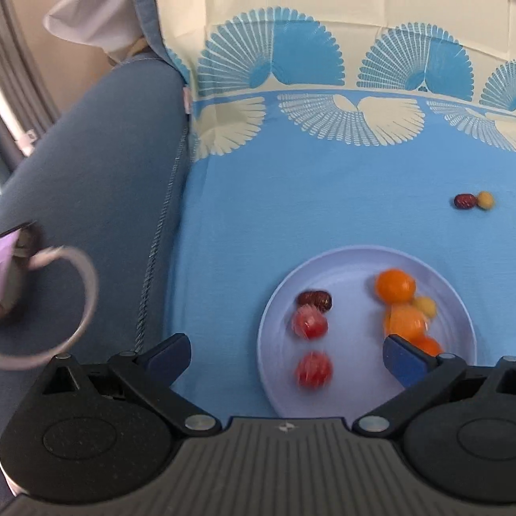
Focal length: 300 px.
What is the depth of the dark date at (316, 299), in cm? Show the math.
Real span ≈ 3.2 cm
Opposite edges: (299, 294), (332, 304)
Span in pixels = √((332 - 299)² + (304 - 294)²) = 34 px
Distance = focal length × real span / span in pixels = 300 × 3.2 / 34 = 28.2 cm
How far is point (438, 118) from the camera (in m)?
0.47
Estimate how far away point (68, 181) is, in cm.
20.4
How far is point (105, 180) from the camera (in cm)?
23.2
